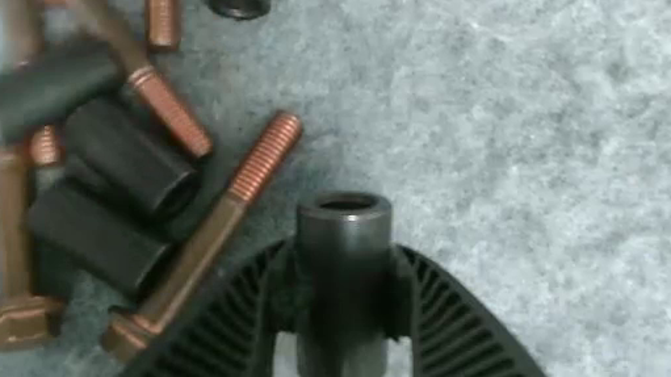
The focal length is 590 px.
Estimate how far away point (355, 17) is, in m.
0.175
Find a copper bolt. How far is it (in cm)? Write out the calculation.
Pixel: (130, 330)
Opposite edges: (111, 352), (301, 125)
Size in the image = √((301 − 111)² + (352 − 125)²) = 296 px
Physical size ≈ 7.1 cm
Depth = focal length × physical size ÷ size in the image = 590 × 7.1 ÷ 296 = 14.2 cm
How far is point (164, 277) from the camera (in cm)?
14.6
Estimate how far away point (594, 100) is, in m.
0.169
